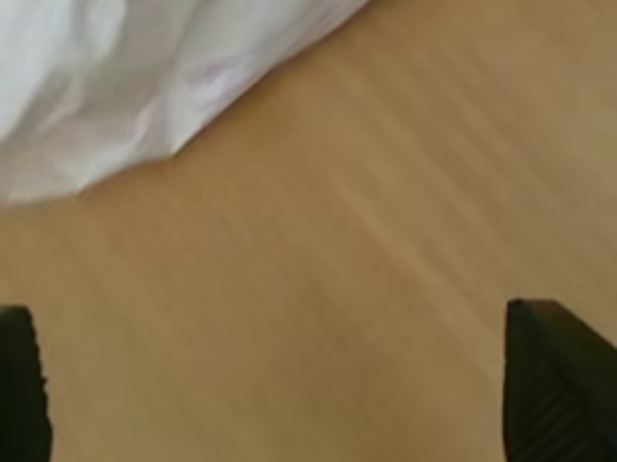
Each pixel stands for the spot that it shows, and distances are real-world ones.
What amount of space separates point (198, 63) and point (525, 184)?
78mm

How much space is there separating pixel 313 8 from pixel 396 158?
40 mm

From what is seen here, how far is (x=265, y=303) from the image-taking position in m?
0.208

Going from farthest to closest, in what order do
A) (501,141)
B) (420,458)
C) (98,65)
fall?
1. (501,141)
2. (420,458)
3. (98,65)

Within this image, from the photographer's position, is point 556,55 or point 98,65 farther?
point 556,55

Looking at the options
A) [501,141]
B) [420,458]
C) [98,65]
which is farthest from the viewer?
[501,141]

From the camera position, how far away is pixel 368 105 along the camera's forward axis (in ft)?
0.722

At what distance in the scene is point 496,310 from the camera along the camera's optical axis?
20.2 centimetres

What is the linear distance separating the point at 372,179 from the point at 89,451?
0.279 ft

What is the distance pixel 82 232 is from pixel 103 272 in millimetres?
11

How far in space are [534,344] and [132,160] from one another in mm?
112

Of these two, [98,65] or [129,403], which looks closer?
[98,65]

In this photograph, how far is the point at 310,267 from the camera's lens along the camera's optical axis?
209mm

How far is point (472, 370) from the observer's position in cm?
19.8

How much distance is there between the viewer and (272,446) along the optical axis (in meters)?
0.198

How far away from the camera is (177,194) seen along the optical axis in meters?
0.218

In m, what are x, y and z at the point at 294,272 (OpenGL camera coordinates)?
(-0.003, -0.009, -0.209)

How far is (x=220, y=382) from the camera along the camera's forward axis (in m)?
0.203

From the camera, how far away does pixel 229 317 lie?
0.208m

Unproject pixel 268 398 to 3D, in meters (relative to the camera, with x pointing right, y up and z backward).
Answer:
(-0.008, -0.035, -0.201)

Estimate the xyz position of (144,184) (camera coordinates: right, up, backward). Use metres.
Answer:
(-0.038, 0.011, -0.220)

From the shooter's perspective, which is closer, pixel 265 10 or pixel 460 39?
pixel 265 10
